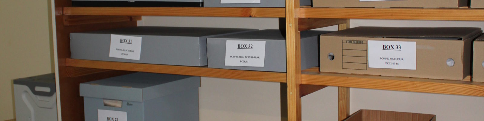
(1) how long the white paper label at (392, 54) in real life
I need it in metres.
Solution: Roughly 0.118 m
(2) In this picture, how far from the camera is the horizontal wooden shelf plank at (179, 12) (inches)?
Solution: Roughly 77.1 in
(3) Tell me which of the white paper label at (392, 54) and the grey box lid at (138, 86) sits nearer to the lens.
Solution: The white paper label
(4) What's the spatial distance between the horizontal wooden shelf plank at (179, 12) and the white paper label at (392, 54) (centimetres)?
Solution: Roughly 59.1 cm
